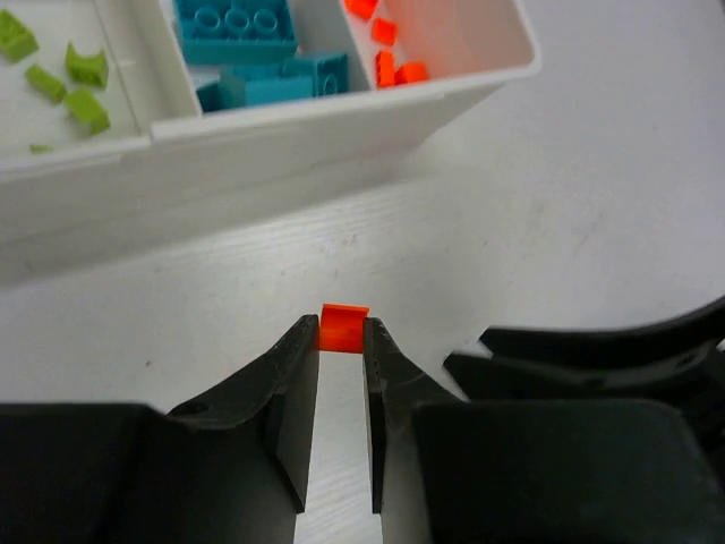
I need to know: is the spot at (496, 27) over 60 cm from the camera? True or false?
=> false
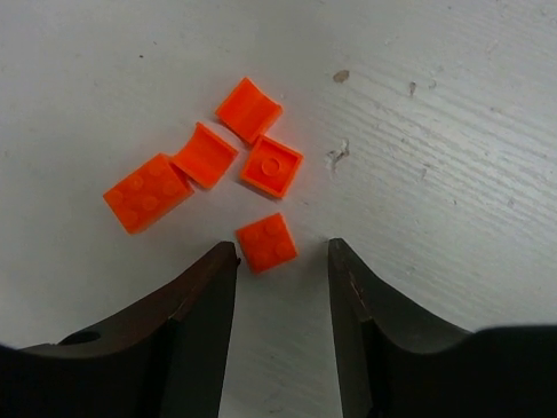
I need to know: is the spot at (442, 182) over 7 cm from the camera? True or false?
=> true
